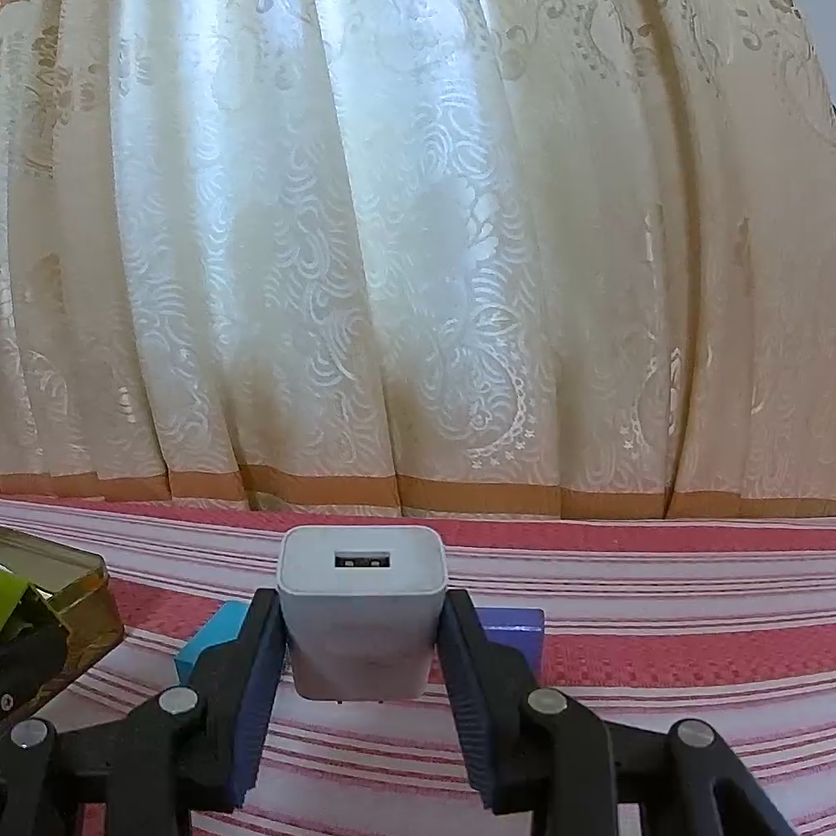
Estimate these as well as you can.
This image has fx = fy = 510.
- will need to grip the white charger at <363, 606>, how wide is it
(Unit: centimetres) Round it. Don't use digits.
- three centimetres
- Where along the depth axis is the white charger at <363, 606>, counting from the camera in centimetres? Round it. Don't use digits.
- eleven centimetres
